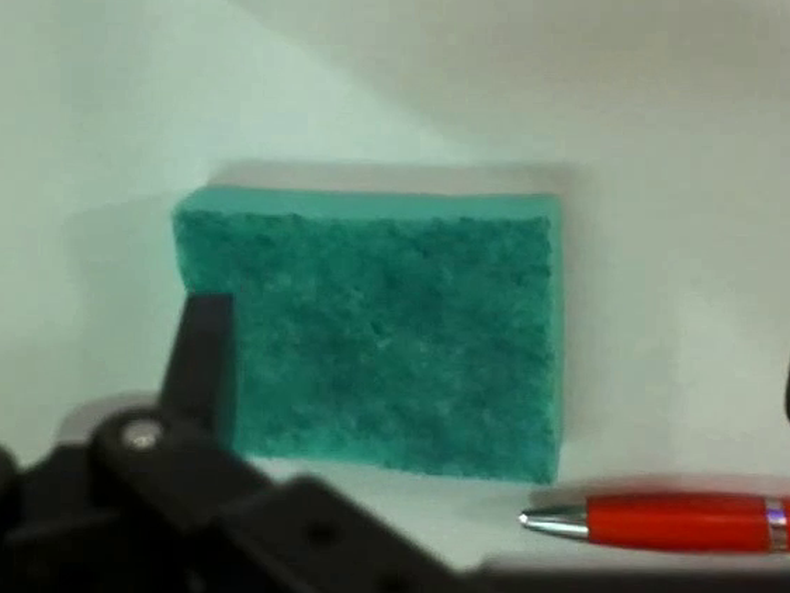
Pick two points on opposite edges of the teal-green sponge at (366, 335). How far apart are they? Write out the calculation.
Real size ≈ 6.0 cm
Edge pixels: (363, 461), (370, 192)
Size in pixels = √((370 - 363)² + (461 - 192)²) = 269 px
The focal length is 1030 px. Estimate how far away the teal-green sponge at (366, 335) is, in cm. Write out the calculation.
Distance = focal length · real size / size in pixels = 1030 · 6.0 / 269 = 23.0 cm
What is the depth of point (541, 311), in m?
0.209
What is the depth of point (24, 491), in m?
0.111
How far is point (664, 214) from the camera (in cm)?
21.4
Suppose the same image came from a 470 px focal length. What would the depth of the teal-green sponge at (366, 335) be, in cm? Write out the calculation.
Distance = focal length · real size / size in pixels = 470 · 6.0 / 269 = 10.5 cm
